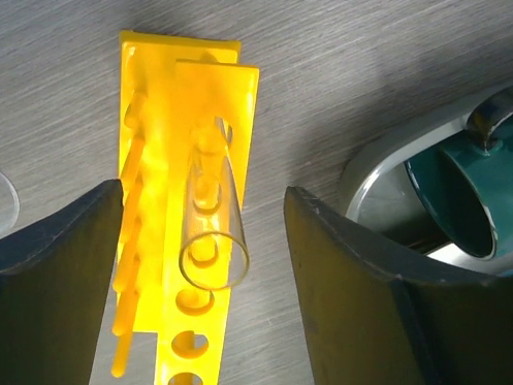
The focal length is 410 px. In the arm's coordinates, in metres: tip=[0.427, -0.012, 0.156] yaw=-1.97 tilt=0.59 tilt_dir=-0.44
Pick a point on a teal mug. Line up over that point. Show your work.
Teal mug: at (474, 181)
Spot straight below the gripper: (201, 177)
Gap right in the picture ≈ 0.150 m
Gap up in the picture ≈ -0.019 m
Picture right, in the arm's axes = (cos(yaw), sin(yaw)) = (cos(-1.97), sin(-1.97)) = (-0.389, -0.921)
Picture up, in the arm's axes = (-sin(yaw), cos(yaw)) = (0.921, -0.389)
Move = gap right × picture right + gap up × picture up = 0.150 × (-0.389, -0.921) + (-0.019) × (0.921, -0.389) = (-0.076, -0.131) m
Goal = tip + move = (0.427, -0.012) + (-0.076, -0.131) = (0.351, -0.143) m
Distance to move = √((-0.076)² + (-0.131)²) = 0.151 m
Lined up before moving (within 0.02 m)? 0.151 ≥ 0.02, so no
